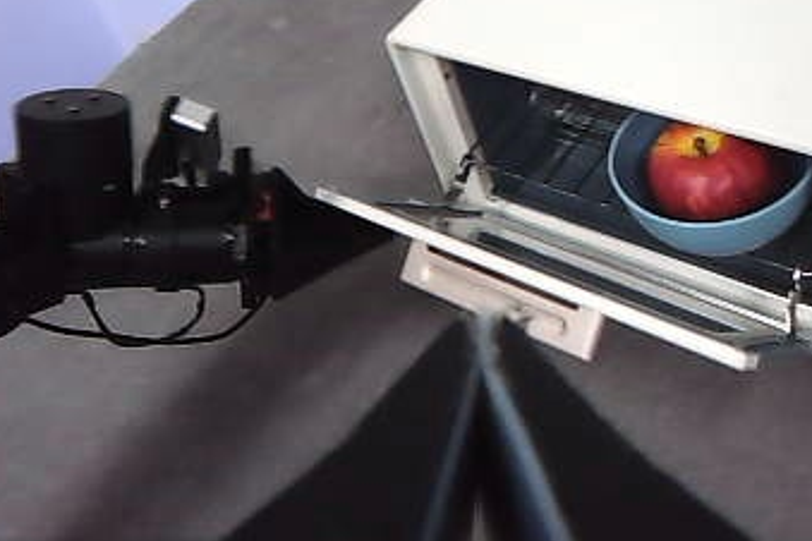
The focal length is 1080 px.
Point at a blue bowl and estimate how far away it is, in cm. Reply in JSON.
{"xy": [746, 233], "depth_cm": 61.2}
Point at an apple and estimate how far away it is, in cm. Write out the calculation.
Position in the image: (710, 175)
Edges: (647, 171), (779, 171)
Apparent span = 779 − 647 = 132 px
Real span ≈ 7.6 cm
Distance = focal length × real span ÷ apparent span = 1080 × 7.6 ÷ 132 = 62.2 cm
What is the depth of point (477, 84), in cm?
71.2
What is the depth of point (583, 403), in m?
0.104
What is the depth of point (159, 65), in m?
1.073
